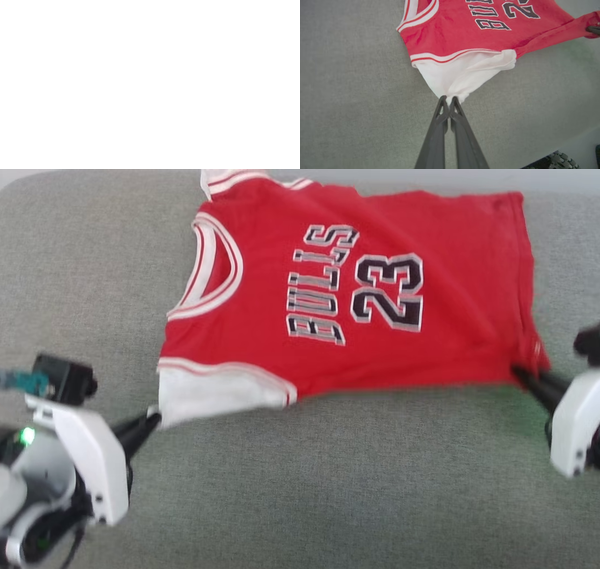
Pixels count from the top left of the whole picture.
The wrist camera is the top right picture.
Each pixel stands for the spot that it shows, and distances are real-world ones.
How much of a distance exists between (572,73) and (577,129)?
0.118 meters

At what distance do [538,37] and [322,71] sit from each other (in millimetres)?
385

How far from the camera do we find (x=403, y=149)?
0.162 metres

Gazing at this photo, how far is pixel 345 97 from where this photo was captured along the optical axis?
16.0 centimetres

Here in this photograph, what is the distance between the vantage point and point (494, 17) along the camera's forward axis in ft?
0.732

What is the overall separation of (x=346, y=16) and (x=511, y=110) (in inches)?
13.08

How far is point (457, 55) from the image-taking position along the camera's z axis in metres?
0.182

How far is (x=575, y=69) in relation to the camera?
24.1 cm

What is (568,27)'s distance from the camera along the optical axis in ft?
0.771

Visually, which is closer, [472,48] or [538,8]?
[472,48]

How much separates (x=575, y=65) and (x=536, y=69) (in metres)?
0.112

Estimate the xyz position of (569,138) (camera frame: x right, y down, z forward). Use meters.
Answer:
(0.241, 0.119, 0.219)

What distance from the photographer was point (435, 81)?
0.516 feet

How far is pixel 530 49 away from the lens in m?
0.226

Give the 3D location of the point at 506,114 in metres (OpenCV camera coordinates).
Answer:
(0.098, 0.059, 0.198)

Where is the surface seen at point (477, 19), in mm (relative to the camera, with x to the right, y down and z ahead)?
(51, -112, 214)

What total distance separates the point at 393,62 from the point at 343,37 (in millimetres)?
96

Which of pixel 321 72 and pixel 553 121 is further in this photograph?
pixel 553 121

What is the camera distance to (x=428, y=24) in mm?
191

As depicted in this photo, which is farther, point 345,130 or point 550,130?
point 550,130

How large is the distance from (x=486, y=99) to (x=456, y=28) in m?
0.131
